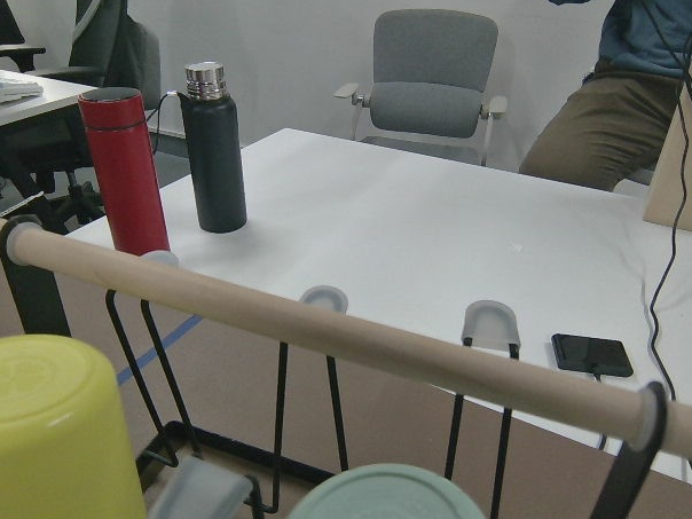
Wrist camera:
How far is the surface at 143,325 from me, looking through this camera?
I'd estimate 43.7 centimeters.
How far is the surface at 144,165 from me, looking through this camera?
I'd estimate 60.4 centimeters.
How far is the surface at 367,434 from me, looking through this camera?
I'd estimate 34.7 centimeters.
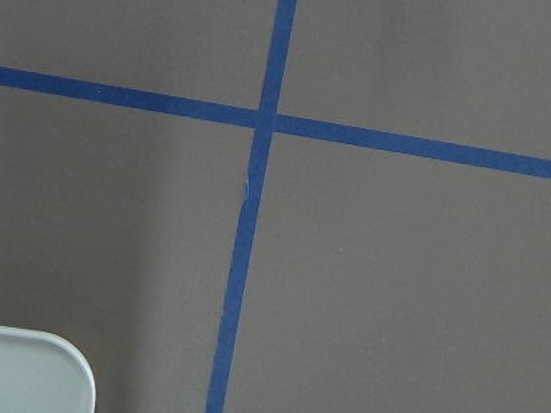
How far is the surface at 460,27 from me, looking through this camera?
I'd estimate 34.6 centimeters.
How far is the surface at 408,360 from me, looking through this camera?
I'd estimate 36.2 centimeters.
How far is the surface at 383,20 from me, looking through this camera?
I'd estimate 34.1 centimeters.
